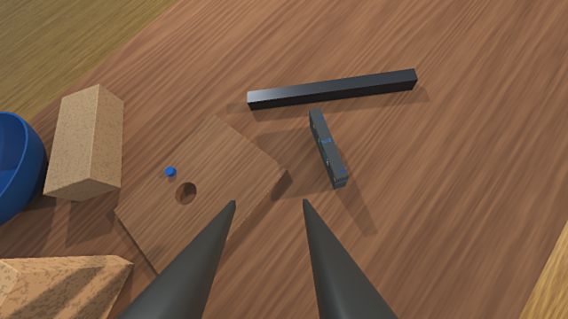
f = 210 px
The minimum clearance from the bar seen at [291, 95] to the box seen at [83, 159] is 7.8 inches.
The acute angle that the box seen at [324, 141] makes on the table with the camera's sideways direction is 75 degrees.
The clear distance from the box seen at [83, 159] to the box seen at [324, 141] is 10.4 inches.
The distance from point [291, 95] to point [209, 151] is 5.0 inches.
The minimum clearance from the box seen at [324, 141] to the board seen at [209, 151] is 1.7 inches.
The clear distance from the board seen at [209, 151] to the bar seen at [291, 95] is 1.5 inches.
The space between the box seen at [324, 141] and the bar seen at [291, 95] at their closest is 1.4 inches.
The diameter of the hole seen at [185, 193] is 1.1 inches.
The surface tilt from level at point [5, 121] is 64 degrees.
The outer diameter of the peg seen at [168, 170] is 0.5 inches.
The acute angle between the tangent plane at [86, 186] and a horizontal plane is 90 degrees.
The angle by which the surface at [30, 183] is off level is 57 degrees.
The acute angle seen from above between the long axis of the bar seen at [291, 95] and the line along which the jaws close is 1 degree.
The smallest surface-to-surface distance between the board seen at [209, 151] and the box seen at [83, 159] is 1.1 inches.
